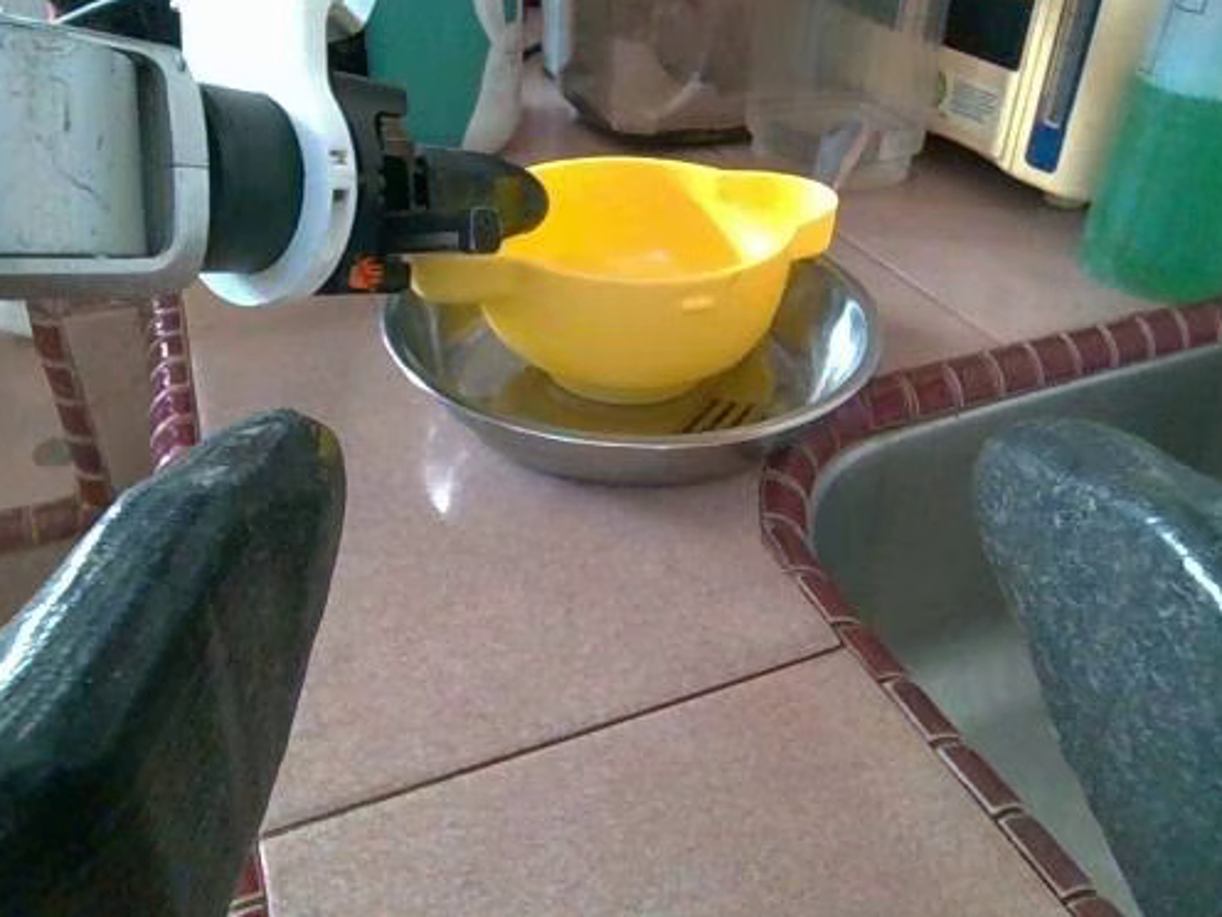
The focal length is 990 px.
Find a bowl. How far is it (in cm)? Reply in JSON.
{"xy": [673, 282], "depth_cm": 29.3}
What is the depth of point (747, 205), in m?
0.360
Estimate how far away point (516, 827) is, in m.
0.203
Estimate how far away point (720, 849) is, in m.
0.200
